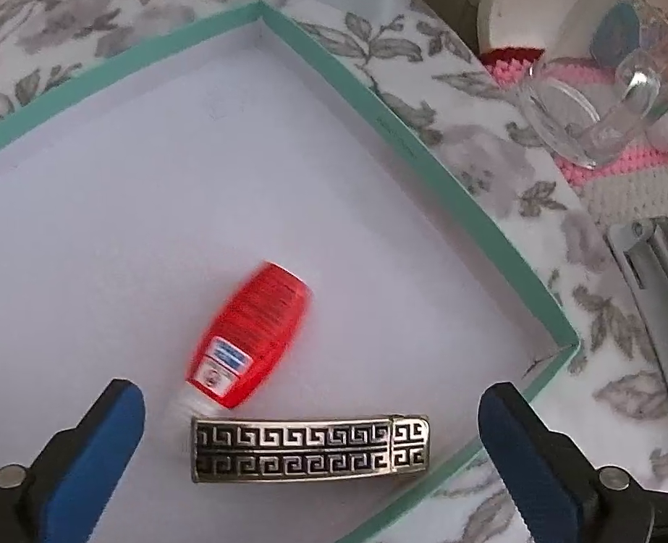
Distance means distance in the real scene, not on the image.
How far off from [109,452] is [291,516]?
8.6 cm

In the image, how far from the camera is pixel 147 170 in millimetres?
192

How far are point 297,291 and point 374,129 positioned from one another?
0.287ft

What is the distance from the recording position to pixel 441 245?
19.3cm

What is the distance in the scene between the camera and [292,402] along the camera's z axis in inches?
6.33

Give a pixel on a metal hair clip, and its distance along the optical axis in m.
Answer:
(308,449), 0.141 m

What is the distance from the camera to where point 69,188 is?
0.184 m

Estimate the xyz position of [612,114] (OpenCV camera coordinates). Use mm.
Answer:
(148, -81, 191)

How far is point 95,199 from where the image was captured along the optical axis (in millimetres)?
184

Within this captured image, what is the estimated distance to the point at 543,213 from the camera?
0.209m

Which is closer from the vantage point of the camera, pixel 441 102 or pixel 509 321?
pixel 509 321

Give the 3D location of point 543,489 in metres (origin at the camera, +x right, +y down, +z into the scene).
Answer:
(0.042, 0.043, 0.073)

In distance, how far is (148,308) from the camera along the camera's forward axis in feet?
0.551

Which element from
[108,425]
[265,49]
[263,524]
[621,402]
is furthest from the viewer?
[265,49]

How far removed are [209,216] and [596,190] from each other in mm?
220

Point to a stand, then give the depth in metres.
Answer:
[665, 305], 0.196 metres

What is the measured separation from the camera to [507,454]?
8.9cm

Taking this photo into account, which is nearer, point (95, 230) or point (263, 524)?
point (263, 524)

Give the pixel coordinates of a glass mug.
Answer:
(614, 96)

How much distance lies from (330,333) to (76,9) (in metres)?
0.291
